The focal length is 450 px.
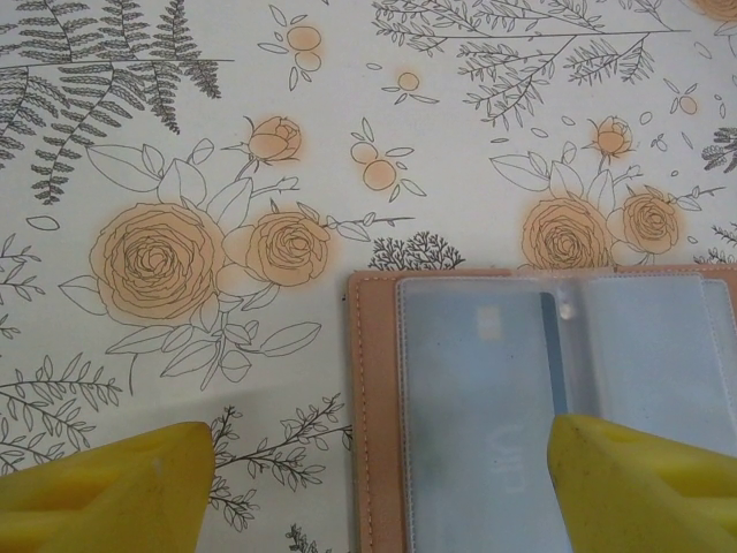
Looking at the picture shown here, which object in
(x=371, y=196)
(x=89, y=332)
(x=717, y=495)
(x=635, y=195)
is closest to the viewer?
(x=717, y=495)

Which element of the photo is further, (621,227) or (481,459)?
(621,227)

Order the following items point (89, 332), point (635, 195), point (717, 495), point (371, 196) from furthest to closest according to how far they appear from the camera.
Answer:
point (635, 195), point (371, 196), point (89, 332), point (717, 495)

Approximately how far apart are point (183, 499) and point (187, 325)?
0.068 metres

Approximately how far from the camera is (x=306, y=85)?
166 mm

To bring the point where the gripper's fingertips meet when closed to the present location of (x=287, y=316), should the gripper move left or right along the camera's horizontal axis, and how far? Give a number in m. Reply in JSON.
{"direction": "left", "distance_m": 0.030}

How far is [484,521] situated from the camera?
5.36 inches

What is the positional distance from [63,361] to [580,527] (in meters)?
0.140

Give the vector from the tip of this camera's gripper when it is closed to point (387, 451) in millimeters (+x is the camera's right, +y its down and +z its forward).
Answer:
(3, 19, 44)

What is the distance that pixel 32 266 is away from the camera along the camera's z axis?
0.135 meters

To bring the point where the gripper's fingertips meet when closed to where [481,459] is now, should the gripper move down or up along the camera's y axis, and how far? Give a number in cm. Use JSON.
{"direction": "down", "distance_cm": 2.3}

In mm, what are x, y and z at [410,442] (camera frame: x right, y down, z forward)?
(12, 51, 138)

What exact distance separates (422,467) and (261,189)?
0.343 ft

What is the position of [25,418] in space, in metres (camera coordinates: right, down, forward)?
(-0.098, 0.040, 0.126)

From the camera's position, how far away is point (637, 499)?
6.4 centimetres

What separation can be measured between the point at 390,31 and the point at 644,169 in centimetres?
12.1

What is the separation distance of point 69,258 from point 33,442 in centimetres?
5.4

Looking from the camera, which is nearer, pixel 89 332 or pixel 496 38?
pixel 89 332

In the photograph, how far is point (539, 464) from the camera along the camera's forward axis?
143 millimetres

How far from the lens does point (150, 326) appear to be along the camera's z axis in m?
0.138

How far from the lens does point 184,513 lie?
0.082 m

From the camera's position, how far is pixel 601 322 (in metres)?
0.156

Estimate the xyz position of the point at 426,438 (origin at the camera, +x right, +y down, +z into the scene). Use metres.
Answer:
(0.017, 0.050, 0.139)

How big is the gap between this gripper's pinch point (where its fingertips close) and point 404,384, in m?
0.049

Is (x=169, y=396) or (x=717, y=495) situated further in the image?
(x=169, y=396)

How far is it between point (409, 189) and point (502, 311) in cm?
5.5

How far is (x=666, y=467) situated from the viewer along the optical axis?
70 millimetres
